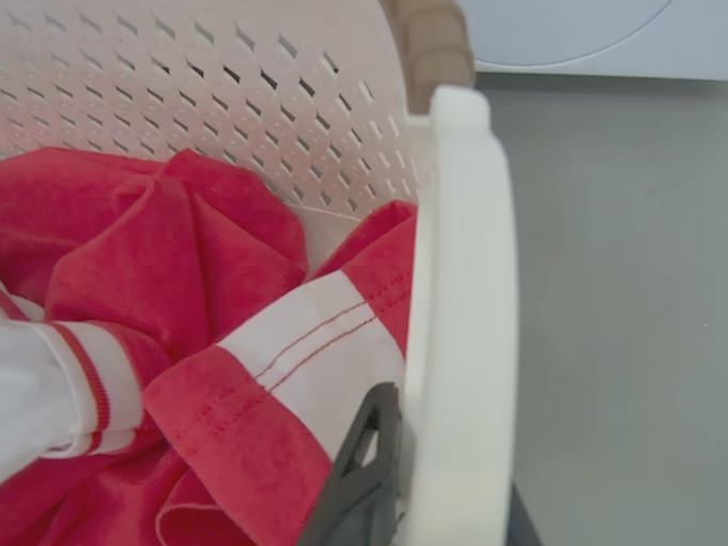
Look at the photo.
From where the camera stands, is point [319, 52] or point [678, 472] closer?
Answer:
point [319, 52]
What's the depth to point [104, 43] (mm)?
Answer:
~185 millimeters
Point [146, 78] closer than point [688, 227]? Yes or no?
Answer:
yes
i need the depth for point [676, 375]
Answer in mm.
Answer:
~211 millimeters
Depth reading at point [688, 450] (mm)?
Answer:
~201 millimeters
